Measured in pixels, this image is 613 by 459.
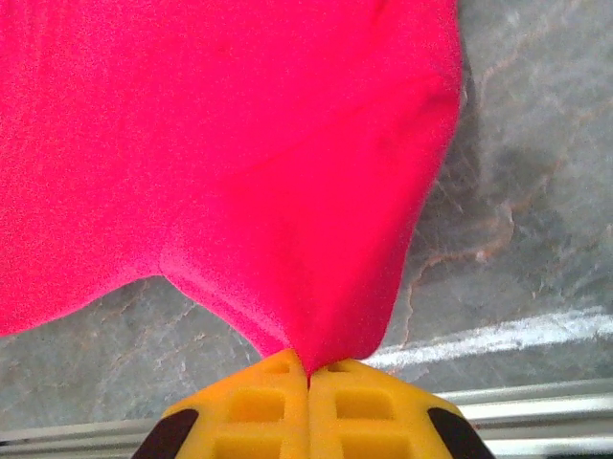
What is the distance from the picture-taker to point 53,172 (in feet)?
1.079

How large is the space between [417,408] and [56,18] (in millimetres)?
391

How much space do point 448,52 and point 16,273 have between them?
407mm

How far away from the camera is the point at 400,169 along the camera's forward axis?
0.605ft

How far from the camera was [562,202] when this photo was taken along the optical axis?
182 mm

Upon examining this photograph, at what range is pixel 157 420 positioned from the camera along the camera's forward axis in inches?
14.22

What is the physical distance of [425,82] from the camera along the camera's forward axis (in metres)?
0.190

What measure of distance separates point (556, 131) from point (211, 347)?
28.3 cm

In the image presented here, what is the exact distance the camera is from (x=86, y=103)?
0.305 m

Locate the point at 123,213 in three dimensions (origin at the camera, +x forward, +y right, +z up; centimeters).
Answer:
(29.2, -14.7, 1.0)

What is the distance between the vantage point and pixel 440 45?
189 mm

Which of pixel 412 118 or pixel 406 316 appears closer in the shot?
pixel 412 118

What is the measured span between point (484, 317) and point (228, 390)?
0.177 meters

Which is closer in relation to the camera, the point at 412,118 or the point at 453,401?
the point at 412,118

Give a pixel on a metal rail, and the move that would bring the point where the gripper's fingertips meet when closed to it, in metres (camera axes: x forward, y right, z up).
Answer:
(536, 411), offset (0.104, 0.120, -0.064)

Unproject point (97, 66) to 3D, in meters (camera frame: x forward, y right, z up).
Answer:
(0.294, -0.169, 0.127)

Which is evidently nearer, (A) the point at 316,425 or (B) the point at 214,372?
(A) the point at 316,425

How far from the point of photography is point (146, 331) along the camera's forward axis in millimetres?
349
